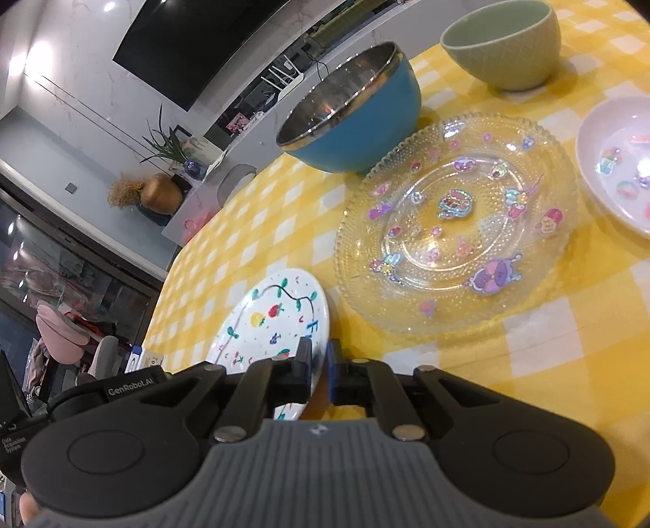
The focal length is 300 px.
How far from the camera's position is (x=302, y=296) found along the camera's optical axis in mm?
202

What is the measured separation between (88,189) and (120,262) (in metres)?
0.714

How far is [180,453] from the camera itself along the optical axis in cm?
4.7

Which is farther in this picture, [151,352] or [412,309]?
[151,352]

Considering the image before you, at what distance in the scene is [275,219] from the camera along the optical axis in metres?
0.336

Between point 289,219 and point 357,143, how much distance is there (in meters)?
0.133

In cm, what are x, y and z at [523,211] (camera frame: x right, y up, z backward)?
(10.0, 3.0, -12.4)

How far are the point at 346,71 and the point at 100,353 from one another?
59.84 inches

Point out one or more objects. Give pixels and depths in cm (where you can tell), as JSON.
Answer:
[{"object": "small pink-white dish", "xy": [618, 163]}, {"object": "green bowl", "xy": [504, 41], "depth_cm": 11.4}]

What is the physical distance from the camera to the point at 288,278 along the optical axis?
0.223m

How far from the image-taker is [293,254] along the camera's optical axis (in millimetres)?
266

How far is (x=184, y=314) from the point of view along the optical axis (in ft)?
1.359

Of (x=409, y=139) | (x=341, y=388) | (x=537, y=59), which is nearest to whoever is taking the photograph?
(x=341, y=388)

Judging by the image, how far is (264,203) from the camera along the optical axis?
0.390 m

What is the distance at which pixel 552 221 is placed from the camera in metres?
0.110

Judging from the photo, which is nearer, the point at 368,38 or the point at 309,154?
the point at 309,154

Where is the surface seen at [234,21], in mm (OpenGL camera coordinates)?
(-445, 1293, -1122)

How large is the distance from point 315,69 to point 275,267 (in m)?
1.388
